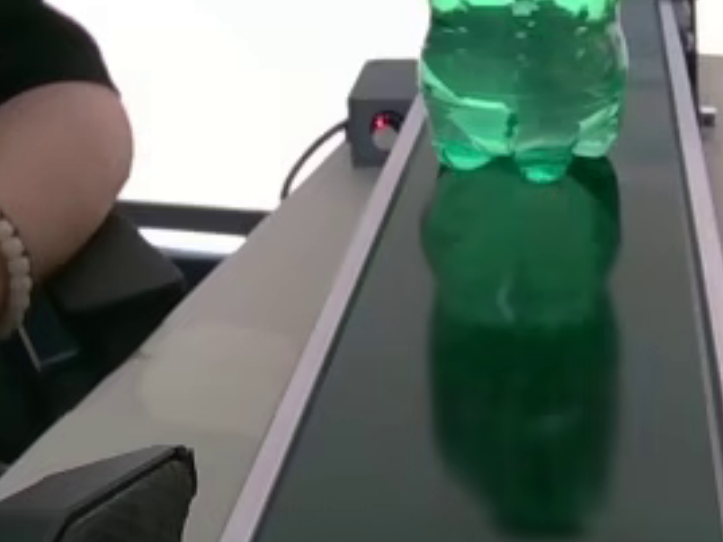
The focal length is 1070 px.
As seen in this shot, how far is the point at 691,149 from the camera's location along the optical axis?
336 millimetres

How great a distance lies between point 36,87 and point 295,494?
20.32 inches

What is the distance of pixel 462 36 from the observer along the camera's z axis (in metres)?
0.320

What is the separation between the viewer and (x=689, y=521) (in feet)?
0.571

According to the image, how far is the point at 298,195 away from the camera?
19.82 inches

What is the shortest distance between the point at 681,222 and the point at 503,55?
0.073m

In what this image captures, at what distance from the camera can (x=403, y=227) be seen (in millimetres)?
298

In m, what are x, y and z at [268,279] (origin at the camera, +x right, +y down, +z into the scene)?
(-0.036, 0.004, 0.431)

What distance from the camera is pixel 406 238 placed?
0.292 metres

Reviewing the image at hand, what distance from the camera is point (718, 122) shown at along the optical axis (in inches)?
20.58

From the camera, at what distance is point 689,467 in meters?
0.187

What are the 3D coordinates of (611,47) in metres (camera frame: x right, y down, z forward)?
(0.074, -0.066, 0.319)

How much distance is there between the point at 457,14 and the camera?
318 millimetres

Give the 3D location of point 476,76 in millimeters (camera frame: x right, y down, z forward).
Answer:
(34, -57, 321)
